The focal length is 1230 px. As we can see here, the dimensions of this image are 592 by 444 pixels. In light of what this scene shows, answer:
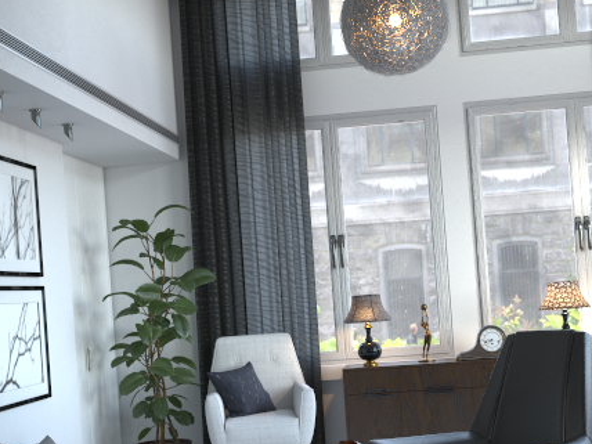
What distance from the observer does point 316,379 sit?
7092mm

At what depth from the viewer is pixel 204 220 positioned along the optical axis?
7264mm

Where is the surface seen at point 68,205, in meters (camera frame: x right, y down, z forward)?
(-1.24, -0.09, 6.66)

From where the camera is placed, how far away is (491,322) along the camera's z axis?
7.14 metres

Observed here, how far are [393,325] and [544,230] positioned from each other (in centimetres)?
103

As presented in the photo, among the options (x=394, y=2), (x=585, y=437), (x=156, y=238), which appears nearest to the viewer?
(x=585, y=437)

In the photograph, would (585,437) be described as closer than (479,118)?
Yes

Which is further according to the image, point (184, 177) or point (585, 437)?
point (184, 177)

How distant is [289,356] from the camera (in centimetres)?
700

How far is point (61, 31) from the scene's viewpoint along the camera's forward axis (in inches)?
199

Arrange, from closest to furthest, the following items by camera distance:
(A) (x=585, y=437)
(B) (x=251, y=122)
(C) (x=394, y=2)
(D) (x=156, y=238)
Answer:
(A) (x=585, y=437) < (C) (x=394, y=2) < (D) (x=156, y=238) < (B) (x=251, y=122)

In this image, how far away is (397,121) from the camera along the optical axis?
726 centimetres

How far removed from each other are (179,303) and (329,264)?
1089 millimetres

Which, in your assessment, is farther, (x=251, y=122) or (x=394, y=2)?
(x=251, y=122)

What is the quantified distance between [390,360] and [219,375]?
1114 mm

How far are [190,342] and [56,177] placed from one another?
128 cm

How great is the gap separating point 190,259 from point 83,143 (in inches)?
51.8

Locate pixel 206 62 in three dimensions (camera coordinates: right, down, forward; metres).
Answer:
(-0.53, -0.94, 7.30)

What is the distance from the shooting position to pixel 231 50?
23.8 ft

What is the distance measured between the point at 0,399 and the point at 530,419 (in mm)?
2160

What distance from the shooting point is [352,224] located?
7.28m

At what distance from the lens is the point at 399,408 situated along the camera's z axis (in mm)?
6684

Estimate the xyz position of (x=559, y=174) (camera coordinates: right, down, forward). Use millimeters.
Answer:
(1526, -270, 7170)
